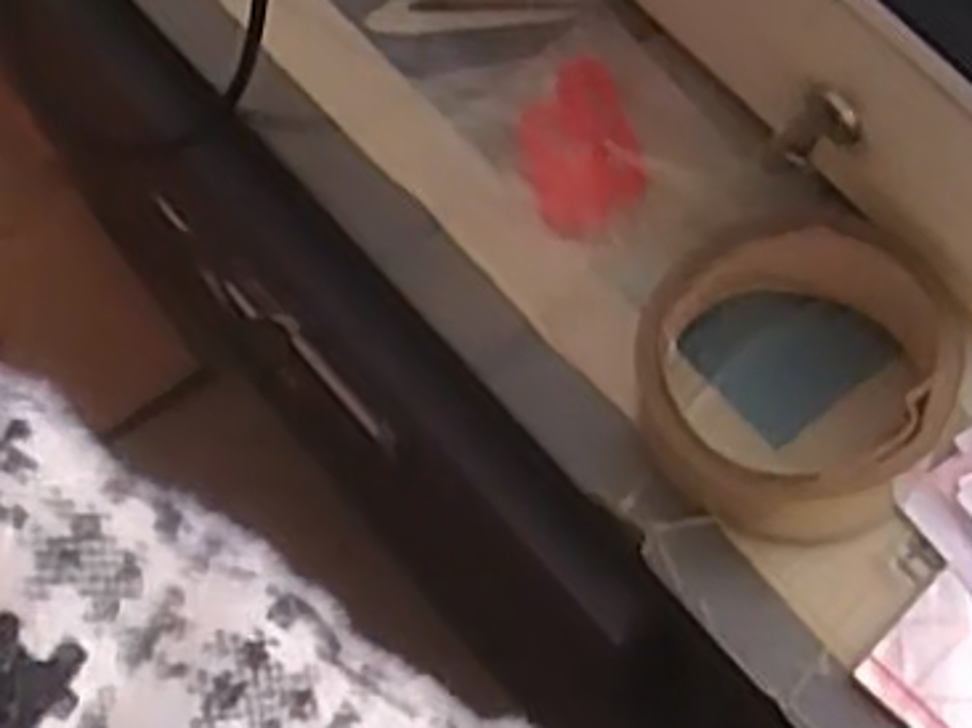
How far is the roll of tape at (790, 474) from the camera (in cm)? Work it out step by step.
Endpoints: (634, 384), (962, 384)
Actual span: about 9.6 cm
Apparent span = 962 - 634 = 328 px
Focal length: about 1540 px
Distance from the camera = focal length * actual span / apparent span = 1540 * 9.6 / 328 = 45.1 cm
